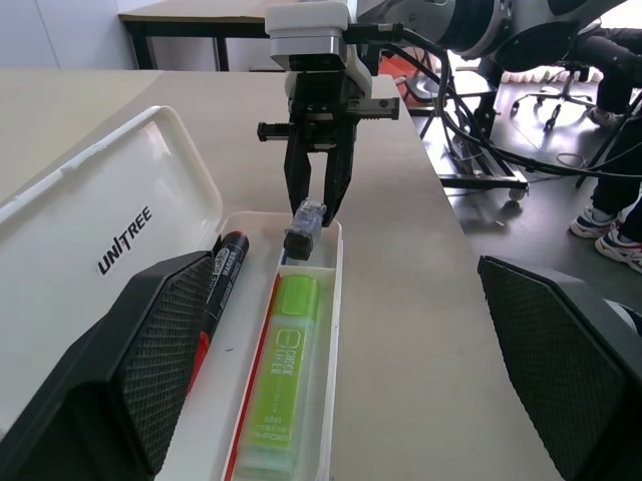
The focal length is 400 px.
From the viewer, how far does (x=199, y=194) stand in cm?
27.9

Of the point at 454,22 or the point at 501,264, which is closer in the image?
the point at 501,264

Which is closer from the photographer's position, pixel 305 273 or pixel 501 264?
pixel 501 264

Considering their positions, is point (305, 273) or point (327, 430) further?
point (305, 273)

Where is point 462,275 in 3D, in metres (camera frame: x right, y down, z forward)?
(0.096, 0.022, 0.265)

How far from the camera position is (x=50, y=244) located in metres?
0.158

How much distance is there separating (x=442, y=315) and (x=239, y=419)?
0.128 metres

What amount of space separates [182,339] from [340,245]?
20.9cm

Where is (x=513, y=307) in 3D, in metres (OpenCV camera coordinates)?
(0.043, 0.014, 0.087)

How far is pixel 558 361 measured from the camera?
0.070m

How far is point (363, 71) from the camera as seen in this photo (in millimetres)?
264

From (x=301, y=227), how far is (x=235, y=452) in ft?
0.420

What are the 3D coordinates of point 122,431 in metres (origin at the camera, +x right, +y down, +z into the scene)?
(-0.030, 0.029, 0.061)

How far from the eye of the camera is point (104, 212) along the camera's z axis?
0.621ft

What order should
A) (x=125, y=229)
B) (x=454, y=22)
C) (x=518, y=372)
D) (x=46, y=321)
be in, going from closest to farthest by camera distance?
(x=518, y=372)
(x=46, y=321)
(x=125, y=229)
(x=454, y=22)

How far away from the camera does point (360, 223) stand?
319mm

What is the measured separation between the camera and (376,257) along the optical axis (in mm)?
283

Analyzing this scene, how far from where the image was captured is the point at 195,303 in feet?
0.287

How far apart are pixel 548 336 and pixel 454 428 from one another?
0.393 ft

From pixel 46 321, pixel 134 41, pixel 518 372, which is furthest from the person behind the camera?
pixel 134 41

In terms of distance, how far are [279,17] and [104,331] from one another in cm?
20.0

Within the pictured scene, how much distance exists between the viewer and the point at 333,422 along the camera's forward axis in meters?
0.175

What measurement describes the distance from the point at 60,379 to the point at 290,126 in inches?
9.89
